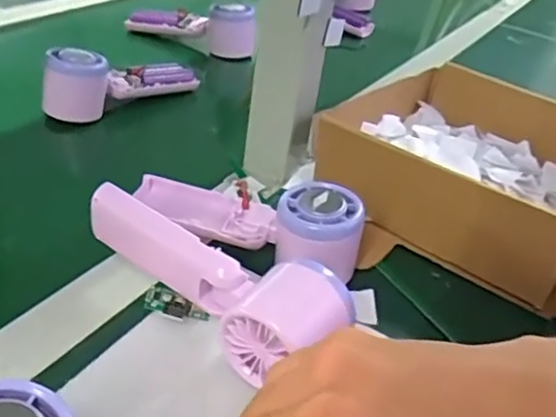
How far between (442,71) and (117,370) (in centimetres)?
43.2

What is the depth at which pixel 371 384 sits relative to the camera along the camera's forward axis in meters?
0.22

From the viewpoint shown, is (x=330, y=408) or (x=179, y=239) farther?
(x=179, y=239)

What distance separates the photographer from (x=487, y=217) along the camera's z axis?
431mm

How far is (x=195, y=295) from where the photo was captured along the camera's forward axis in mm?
363

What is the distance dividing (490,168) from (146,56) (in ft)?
1.50

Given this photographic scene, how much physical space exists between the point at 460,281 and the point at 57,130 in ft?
1.26

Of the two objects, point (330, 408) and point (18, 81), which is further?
point (18, 81)

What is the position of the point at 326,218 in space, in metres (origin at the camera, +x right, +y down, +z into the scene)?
(0.030, 0.006, 0.403)

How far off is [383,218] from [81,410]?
10.51 inches

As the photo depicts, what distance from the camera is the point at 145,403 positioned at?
1.072ft

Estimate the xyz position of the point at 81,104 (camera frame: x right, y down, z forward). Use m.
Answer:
(-0.177, -0.094, 0.573)

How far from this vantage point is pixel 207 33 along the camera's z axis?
778mm

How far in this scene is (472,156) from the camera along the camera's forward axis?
572mm

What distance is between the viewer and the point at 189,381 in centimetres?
34.2

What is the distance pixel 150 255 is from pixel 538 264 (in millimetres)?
249

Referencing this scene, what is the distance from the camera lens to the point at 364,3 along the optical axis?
1.02 meters

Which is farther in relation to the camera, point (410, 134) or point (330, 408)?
point (410, 134)

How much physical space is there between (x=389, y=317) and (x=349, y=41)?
1.930ft

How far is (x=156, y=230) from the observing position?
0.36 metres

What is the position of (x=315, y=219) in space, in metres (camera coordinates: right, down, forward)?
(0.023, 0.007, 0.402)

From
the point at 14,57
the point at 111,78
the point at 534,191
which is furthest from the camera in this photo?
the point at 14,57

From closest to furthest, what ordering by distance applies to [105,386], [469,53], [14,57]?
[105,386] → [14,57] → [469,53]
